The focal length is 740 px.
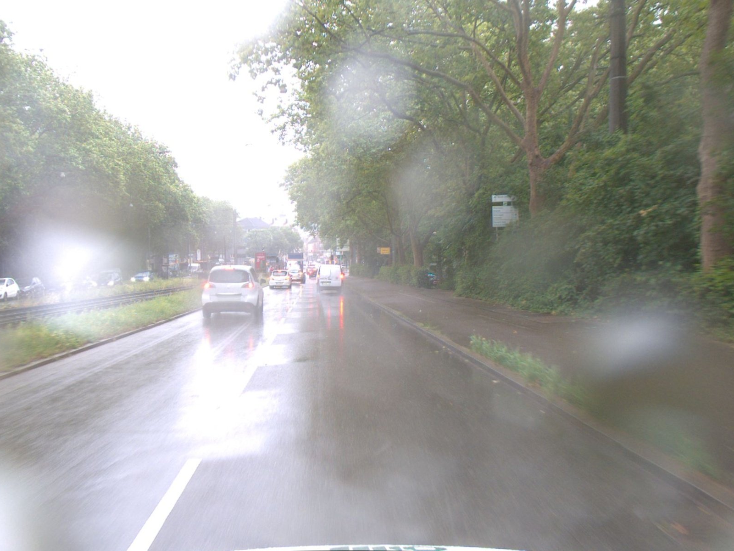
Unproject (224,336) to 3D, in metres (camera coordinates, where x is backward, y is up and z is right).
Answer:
(-23.05, -1.80, -4.44)

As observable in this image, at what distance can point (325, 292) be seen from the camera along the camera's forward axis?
47.0 metres

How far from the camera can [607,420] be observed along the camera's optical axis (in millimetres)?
7163

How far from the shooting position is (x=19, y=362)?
37.0ft

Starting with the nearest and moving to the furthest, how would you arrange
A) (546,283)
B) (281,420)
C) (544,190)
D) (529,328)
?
1. (281,420)
2. (529,328)
3. (546,283)
4. (544,190)

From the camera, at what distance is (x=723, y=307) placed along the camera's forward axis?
12.9 metres

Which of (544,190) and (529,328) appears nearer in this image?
(529,328)

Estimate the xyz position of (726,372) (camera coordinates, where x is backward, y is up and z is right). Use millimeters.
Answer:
(-9466, -1162, 4537)

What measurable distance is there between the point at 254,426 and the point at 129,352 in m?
7.51

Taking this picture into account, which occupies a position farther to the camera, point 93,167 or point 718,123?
point 93,167

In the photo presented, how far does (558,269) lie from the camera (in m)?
22.3

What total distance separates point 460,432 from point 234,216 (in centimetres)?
4698

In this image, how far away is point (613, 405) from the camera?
713cm

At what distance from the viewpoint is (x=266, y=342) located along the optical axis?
1570cm

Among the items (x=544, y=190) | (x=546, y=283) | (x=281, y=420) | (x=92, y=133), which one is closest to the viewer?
(x=281, y=420)

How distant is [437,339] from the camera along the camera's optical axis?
16219 mm

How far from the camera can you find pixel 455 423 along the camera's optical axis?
7.47 m

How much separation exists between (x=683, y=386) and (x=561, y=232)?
12.3 m

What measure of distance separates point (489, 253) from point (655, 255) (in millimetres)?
15525

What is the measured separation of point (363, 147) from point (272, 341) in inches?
1277

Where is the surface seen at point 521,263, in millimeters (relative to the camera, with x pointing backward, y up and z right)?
(-27423, 431, 5687)

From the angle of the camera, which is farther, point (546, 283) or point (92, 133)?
point (92, 133)

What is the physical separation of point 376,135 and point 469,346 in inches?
1422
